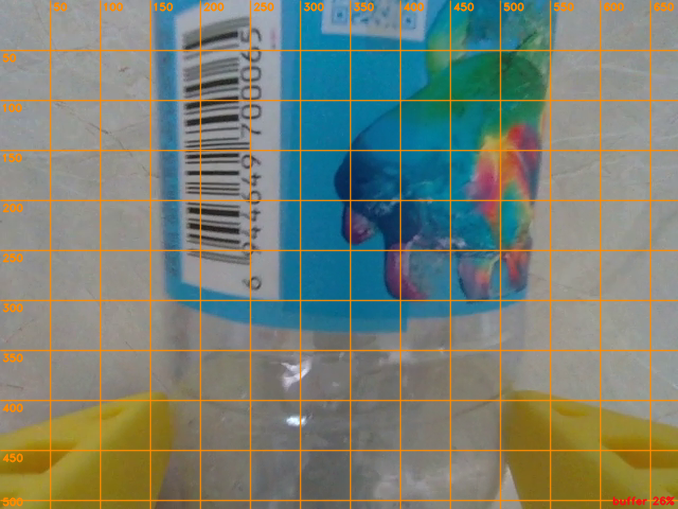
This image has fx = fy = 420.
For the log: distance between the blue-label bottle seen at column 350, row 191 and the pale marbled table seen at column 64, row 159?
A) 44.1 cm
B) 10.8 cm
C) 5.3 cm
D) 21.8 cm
B)
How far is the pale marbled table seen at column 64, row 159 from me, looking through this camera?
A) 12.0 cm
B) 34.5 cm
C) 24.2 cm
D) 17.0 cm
A)
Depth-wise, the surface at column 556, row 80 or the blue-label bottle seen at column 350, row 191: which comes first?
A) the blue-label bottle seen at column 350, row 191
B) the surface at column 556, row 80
A)
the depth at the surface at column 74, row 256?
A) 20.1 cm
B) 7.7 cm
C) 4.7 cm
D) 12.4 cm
D)
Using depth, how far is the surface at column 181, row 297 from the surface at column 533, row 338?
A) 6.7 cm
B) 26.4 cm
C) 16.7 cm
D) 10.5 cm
D)
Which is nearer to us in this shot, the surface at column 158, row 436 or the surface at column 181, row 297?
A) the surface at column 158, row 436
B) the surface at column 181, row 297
B)
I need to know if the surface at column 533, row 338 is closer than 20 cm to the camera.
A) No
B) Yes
B)
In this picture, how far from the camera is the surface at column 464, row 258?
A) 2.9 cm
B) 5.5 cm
B)
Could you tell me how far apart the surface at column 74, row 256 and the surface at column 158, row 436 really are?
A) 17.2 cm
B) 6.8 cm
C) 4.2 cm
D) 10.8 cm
B)
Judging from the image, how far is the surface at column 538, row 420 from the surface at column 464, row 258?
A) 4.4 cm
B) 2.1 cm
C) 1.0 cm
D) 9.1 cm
A)
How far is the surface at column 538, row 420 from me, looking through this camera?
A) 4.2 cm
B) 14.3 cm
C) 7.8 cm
C)
